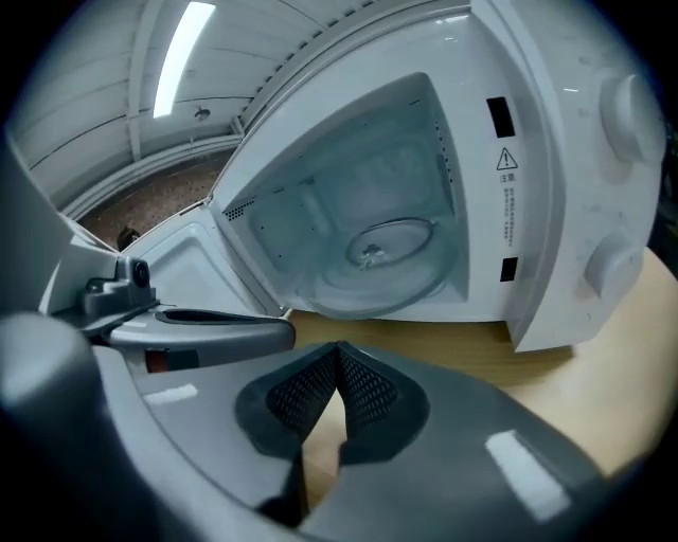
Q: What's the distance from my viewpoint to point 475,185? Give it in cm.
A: The camera is 7.3cm from point 475,185.
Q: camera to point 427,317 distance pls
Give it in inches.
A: Estimated at 6.0in.
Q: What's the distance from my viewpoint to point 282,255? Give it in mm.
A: It's about 307mm away.
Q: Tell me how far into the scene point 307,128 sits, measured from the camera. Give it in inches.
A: That's 3.8in.
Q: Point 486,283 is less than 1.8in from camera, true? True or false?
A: False
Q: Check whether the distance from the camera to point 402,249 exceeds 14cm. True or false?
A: True
